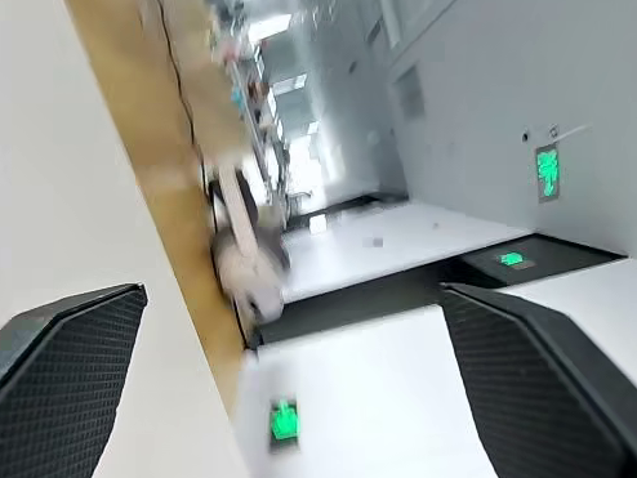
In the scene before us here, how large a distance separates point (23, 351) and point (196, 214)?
1.783ft

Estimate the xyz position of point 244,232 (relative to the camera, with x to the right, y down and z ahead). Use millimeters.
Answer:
(-106, -9, 555)

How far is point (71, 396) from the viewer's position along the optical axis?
6.7 cm

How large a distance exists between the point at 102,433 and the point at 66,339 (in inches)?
1.03

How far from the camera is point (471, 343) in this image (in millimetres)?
87

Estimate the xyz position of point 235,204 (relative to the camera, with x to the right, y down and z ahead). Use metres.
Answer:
(-0.125, -0.052, 0.588)

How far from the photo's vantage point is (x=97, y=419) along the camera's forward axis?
76 mm

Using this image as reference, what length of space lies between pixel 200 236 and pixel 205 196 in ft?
0.393

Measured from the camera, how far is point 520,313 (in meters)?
0.072

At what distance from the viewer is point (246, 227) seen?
0.562m

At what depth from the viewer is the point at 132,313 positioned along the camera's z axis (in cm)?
9.3

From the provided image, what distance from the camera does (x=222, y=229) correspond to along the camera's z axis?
58.4 cm

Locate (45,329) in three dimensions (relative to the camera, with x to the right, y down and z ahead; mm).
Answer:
(-46, 15, 63)

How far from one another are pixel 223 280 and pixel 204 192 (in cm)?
19.2

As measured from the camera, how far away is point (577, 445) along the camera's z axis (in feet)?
0.184

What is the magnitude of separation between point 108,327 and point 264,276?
462 millimetres

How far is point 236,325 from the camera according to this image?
0.610 m
